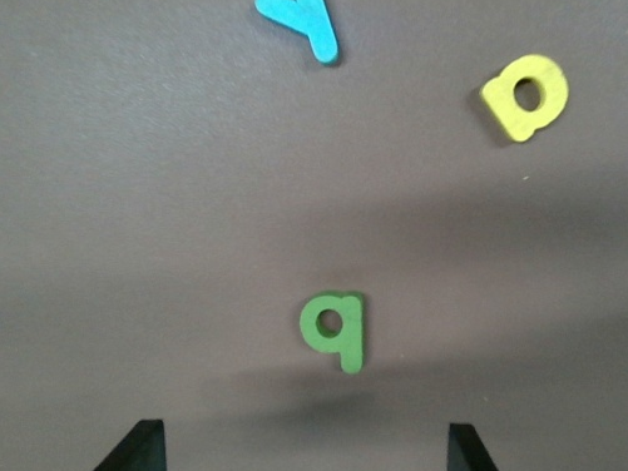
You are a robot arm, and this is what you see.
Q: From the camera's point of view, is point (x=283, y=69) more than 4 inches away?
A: Yes.
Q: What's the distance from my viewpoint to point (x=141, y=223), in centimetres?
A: 19.6 centimetres.
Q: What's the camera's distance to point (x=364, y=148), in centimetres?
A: 17.9 centimetres.
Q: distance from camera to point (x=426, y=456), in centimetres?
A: 19.8 centimetres.
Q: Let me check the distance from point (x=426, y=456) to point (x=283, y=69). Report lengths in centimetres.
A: 16.5 centimetres.
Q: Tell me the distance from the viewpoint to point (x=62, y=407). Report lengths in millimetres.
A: 217 millimetres.
